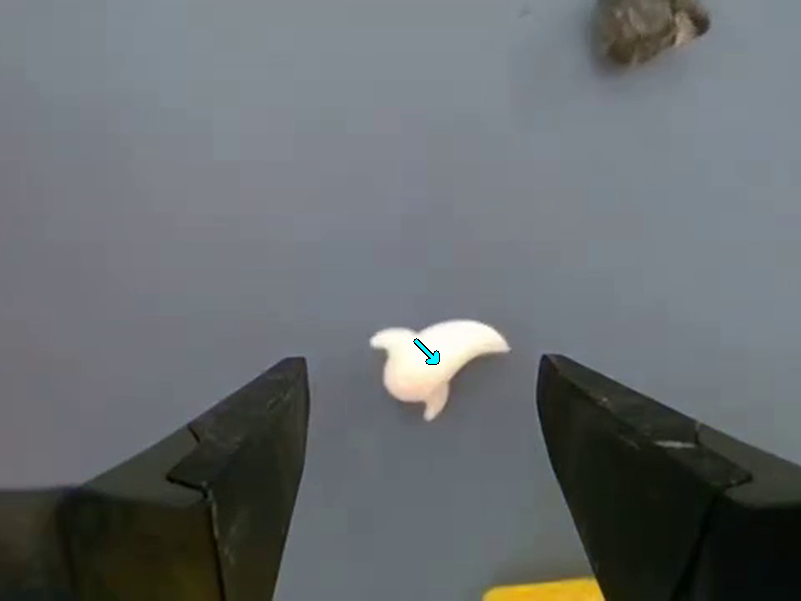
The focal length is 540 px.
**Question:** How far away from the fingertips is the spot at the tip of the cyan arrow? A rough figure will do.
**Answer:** 28 mm

